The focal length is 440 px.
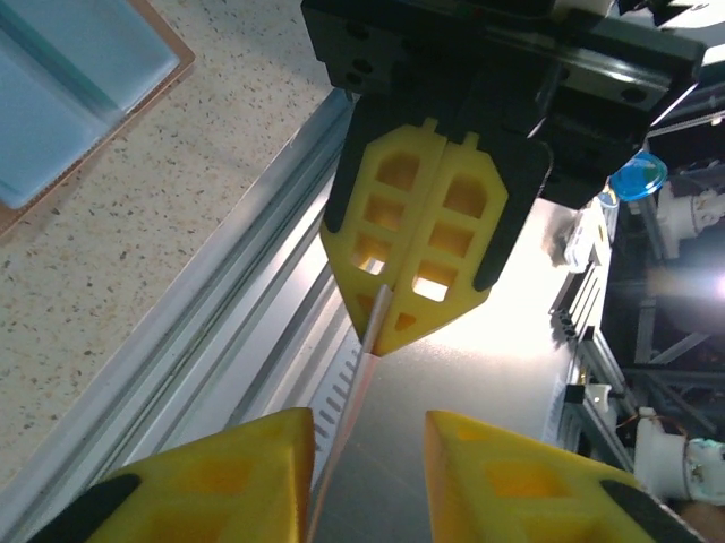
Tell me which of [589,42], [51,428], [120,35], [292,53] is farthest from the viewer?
[292,53]

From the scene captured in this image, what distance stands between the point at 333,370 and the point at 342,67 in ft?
0.817

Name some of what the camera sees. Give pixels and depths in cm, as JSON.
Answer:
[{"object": "card holder", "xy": [57, 91], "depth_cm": 21.5}]

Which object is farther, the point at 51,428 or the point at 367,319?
the point at 51,428

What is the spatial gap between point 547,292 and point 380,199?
59.0cm

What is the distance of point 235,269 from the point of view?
0.295 metres

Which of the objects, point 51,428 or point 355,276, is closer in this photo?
point 355,276

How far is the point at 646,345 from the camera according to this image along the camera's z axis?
7.182 ft

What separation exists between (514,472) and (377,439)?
12.56 inches

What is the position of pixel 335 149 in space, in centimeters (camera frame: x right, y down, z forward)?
(-2.2, -10.2, 37.0)

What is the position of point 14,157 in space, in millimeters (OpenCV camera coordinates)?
(-157, -51, 197)

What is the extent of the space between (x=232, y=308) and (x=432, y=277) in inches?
7.81

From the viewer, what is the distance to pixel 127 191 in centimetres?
24.7

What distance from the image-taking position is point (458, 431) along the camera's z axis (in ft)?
0.257

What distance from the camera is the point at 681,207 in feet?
3.756

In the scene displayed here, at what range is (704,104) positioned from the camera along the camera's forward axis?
590 mm

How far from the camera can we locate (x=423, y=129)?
0.113 m

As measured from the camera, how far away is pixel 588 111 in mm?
128
